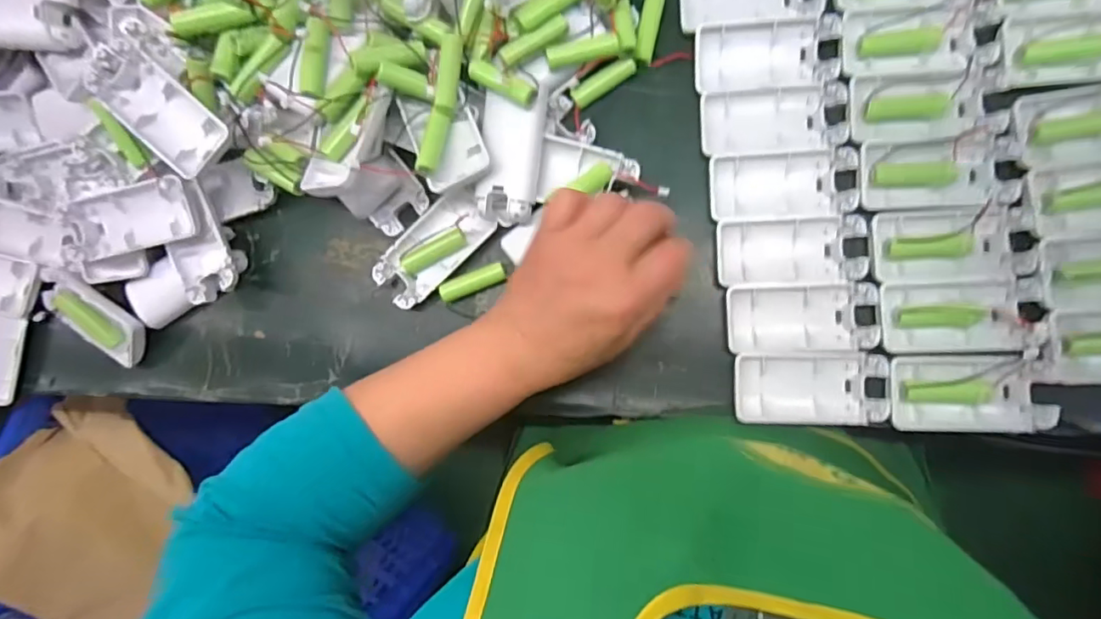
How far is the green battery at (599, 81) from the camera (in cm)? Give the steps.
Endpoints: (573, 101), (634, 60)
True span ~ 5.3 cm
Span in pixels = sqrt((634 - 573)**2 + (101 - 60)**2) = 73 px
Focal length ~ 560 px
Distance from the camera = focal length * true span / span in pixels = 560 * 5.3 / 73 = 40.7 cm
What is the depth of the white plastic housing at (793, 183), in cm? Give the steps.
Endpoints: (708, 186), (856, 179)
True span ~ 10.0 cm
Span in pixels = sqrt((856 - 708)**2 + (186 - 179)**2) = 148 px
Distance from the camera = focal length * true span / span in pixels = 560 * 10.0 / 148 = 37.8 cm
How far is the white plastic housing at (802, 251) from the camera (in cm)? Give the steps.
Endpoints: (717, 261), (867, 253)
True span ~ 10.1 cm
Span in pixels = sqrt((867 - 717)**2 + (261 - 253)**2) = 150 px
Distance from the camera = focal length * true span / span in pixels = 560 * 10.1 / 150 = 37.7 cm
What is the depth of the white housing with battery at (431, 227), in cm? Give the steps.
Endpoints: (375, 284), (472, 190)
True span ~ 9.8 cm
Span in pixels = sqrt((472 - 375)**2 + (284 - 190)**2) = 135 px
Distance from the camera = focal length * true span / span in pixels = 560 * 9.8 / 135 = 40.7 cm
